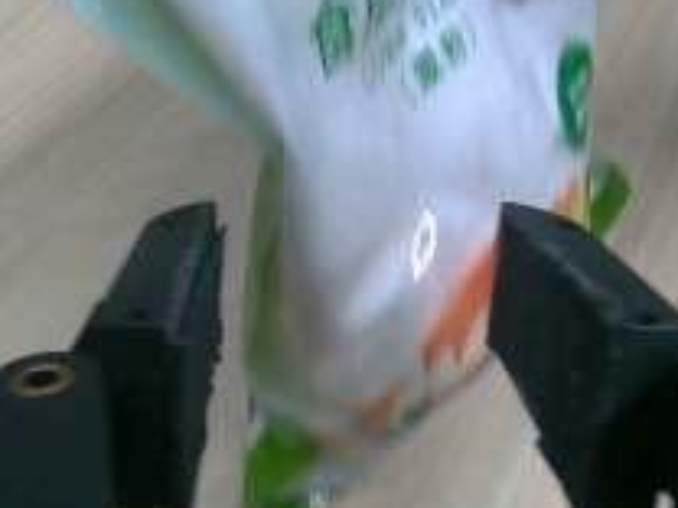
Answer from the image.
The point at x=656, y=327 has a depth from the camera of 0.07 meters.
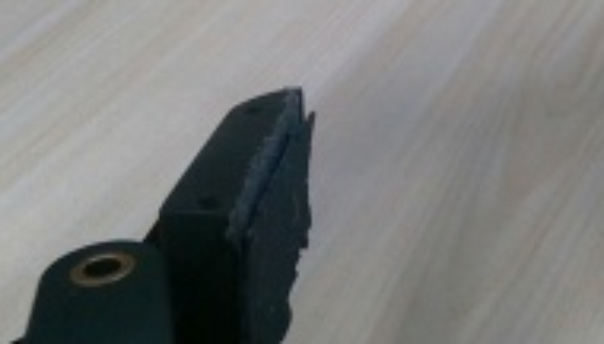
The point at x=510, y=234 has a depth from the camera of 0.20 meters.
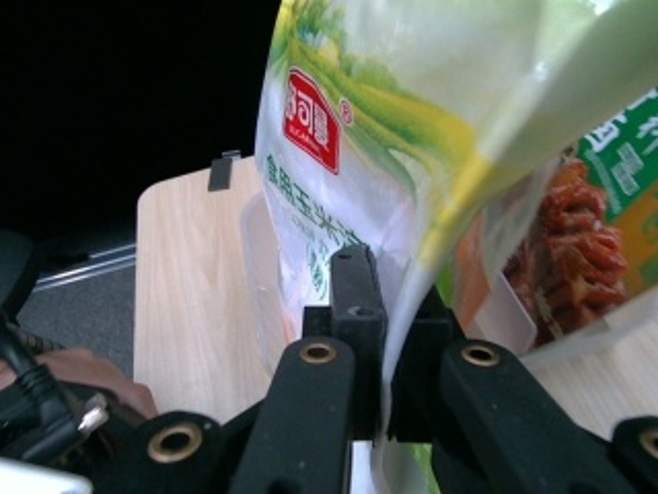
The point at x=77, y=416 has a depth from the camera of 0.16 meters.
